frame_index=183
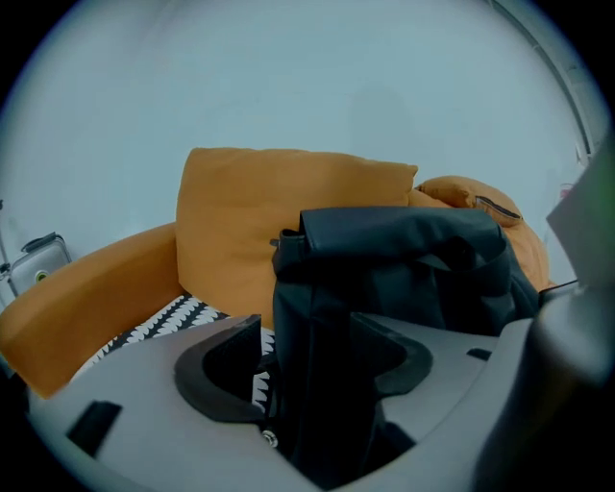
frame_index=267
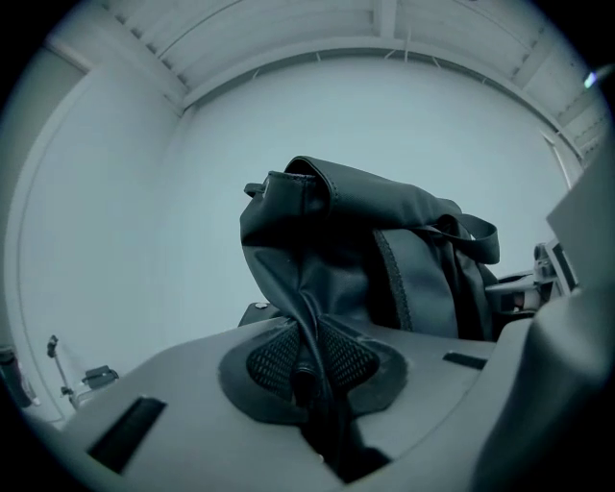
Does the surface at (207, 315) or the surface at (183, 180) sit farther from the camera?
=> surface at (183, 180)
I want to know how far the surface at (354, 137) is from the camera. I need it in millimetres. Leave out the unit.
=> 555
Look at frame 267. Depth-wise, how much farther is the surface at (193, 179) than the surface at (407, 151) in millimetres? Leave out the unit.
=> 238
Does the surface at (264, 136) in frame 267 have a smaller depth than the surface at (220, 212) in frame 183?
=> Nope
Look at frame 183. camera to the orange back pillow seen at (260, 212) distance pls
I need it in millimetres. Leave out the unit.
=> 224
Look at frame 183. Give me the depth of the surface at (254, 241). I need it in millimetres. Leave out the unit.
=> 239
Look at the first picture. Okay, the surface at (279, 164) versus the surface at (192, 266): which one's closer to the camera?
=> surface at (279, 164)
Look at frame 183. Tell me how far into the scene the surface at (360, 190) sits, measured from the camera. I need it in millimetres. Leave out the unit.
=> 208
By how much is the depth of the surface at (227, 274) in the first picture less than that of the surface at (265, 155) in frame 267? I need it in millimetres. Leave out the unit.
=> 368
